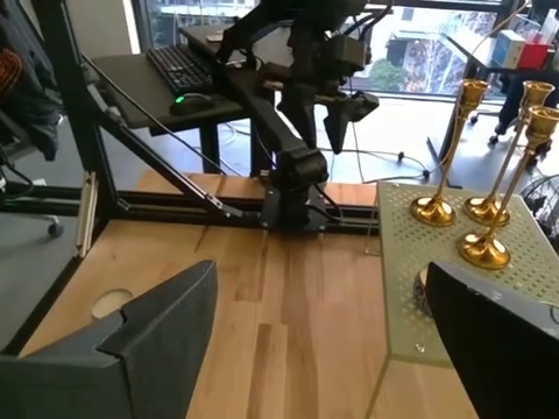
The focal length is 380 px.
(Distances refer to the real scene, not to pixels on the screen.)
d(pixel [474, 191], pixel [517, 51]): 1.89 m
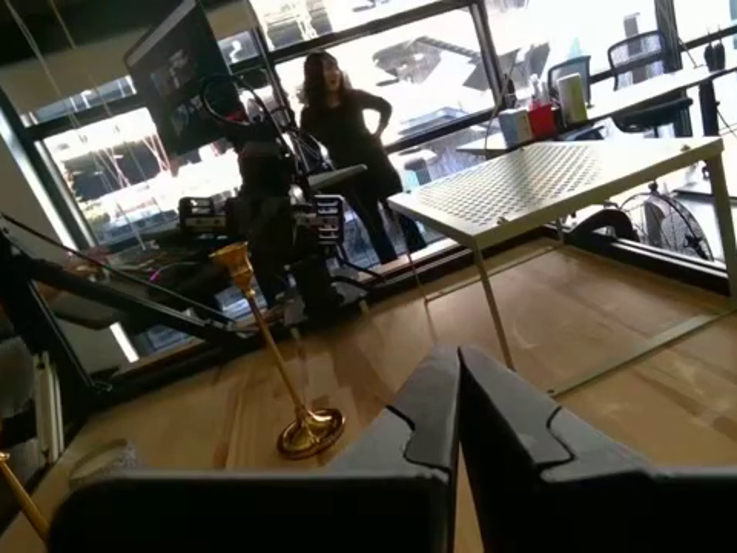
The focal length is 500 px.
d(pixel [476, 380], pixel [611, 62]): 4.46 m
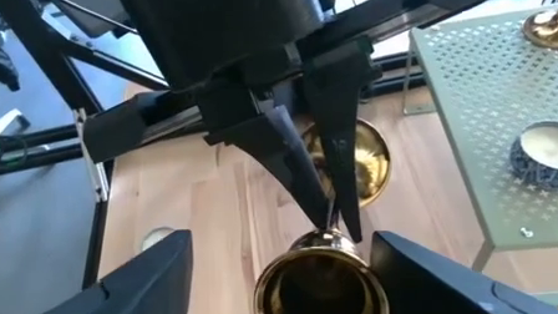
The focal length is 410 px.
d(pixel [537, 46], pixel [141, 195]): 0.58 m
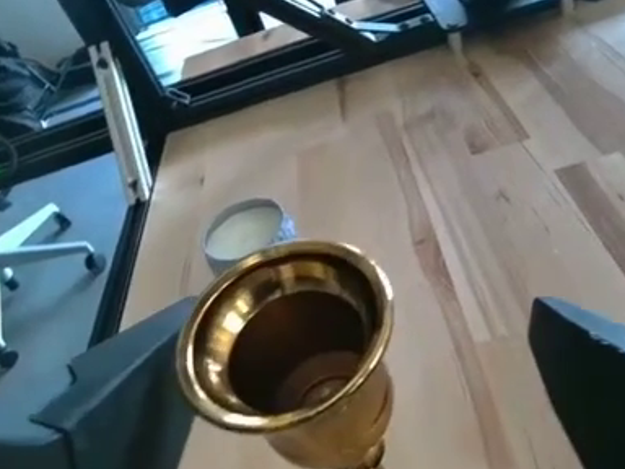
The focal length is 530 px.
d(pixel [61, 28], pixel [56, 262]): 2.01 m
